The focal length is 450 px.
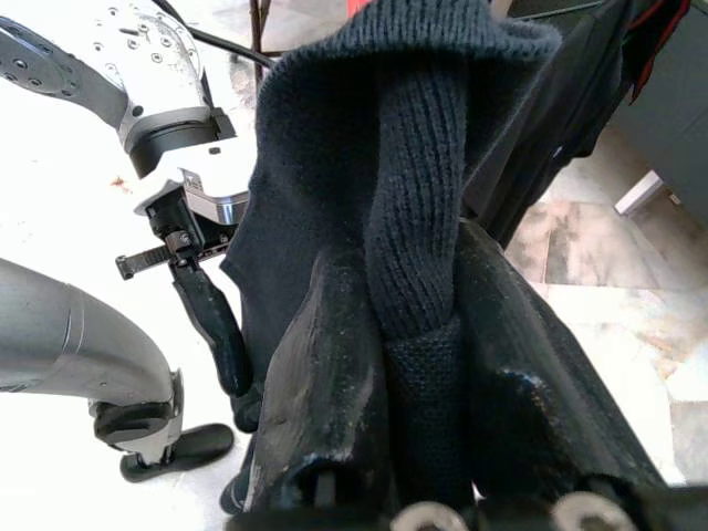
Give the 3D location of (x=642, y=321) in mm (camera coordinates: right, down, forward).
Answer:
(663, 140, 1013)

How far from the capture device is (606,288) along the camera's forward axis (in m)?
1.047

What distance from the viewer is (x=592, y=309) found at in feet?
3.322

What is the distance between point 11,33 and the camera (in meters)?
0.198

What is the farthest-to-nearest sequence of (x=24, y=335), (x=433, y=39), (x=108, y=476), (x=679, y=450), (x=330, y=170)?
(x=679, y=450), (x=108, y=476), (x=24, y=335), (x=330, y=170), (x=433, y=39)

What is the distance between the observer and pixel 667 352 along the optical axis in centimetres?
98.1

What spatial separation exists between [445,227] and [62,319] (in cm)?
34.8

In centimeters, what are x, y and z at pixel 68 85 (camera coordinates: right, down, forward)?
(-14.3, -8.7, 22.0)

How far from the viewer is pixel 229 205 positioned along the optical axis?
0.565ft

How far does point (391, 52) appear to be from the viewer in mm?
57

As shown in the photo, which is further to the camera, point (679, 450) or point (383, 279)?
point (679, 450)

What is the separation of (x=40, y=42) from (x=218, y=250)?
12.4 centimetres

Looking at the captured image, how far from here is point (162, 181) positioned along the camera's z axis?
0.189 metres

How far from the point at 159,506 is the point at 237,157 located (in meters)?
0.730

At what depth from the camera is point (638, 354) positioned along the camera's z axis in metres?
0.969

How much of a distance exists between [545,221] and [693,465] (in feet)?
1.947

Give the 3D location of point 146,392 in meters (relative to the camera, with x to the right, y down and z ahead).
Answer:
(-0.202, 0.128, 0.430)

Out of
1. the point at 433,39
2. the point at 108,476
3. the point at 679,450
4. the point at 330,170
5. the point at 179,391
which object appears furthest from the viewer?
the point at 679,450

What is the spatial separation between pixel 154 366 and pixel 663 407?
0.988 meters

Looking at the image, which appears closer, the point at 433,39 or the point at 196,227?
the point at 433,39

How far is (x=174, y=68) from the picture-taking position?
23.1 centimetres

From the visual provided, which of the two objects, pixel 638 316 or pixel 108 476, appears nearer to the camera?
pixel 108 476

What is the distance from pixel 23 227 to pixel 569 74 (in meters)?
1.057
